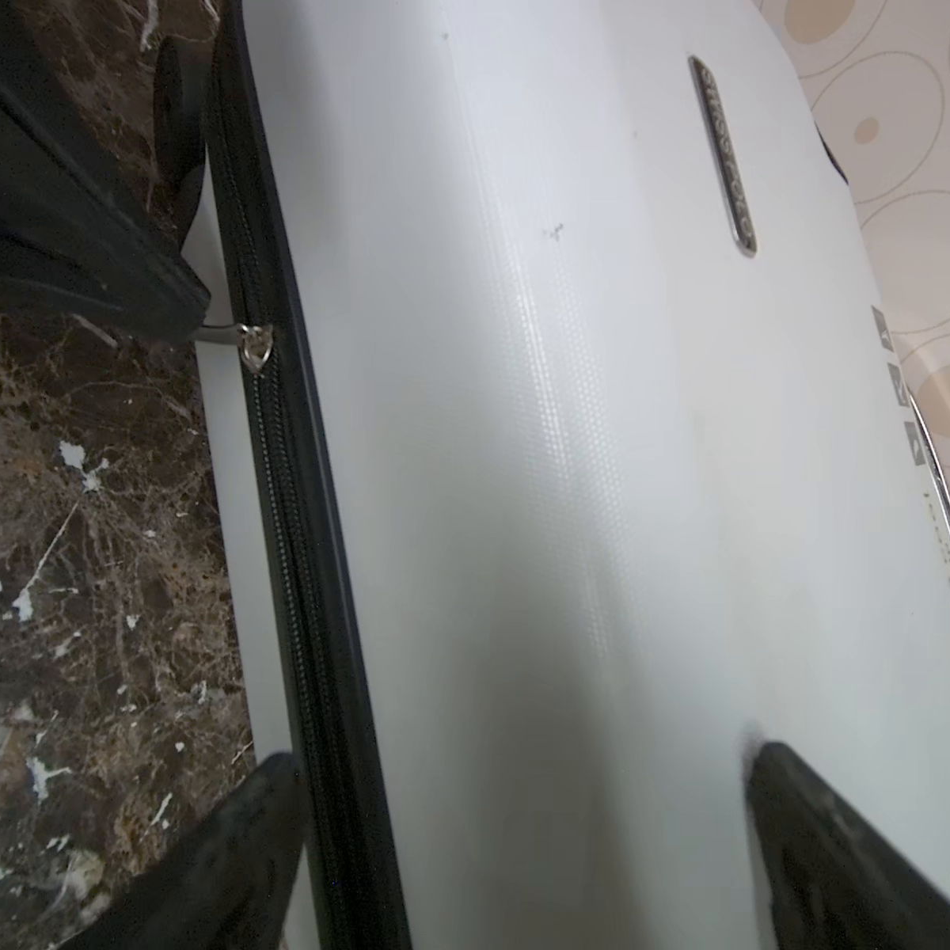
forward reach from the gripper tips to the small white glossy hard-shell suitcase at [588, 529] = 0.010 m
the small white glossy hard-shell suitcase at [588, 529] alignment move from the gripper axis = 0.009 m right, 0.042 m up
